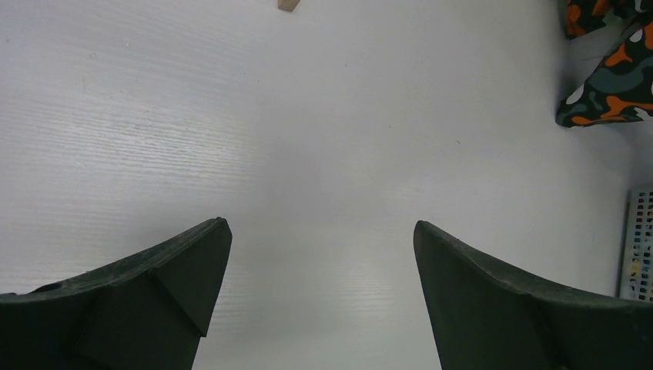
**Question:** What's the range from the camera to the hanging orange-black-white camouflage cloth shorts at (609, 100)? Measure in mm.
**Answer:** 399 mm

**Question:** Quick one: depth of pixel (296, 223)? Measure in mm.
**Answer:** 272 mm

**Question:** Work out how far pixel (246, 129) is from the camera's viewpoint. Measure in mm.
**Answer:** 254 mm

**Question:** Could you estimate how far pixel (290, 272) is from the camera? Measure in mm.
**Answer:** 269 mm

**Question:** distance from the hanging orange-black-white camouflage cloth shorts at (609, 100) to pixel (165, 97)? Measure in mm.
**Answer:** 484 mm

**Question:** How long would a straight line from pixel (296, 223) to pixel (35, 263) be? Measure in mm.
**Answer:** 167 mm

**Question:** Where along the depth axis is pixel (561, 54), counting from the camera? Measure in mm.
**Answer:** 456 mm

